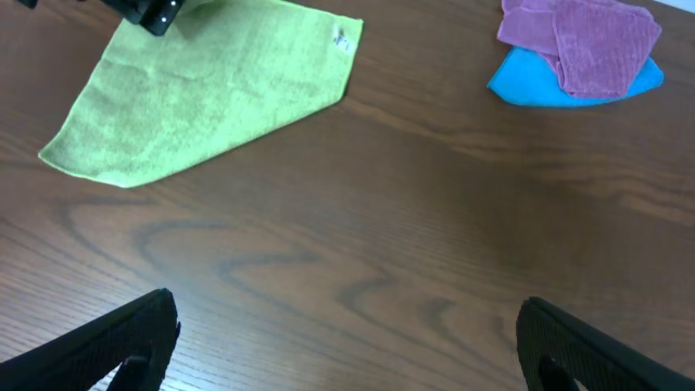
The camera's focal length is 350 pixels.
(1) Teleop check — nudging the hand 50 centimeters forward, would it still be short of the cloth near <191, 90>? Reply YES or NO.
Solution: NO.
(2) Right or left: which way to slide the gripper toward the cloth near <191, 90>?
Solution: left
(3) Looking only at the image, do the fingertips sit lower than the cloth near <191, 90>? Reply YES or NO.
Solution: YES.
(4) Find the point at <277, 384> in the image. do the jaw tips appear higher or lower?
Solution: Higher.
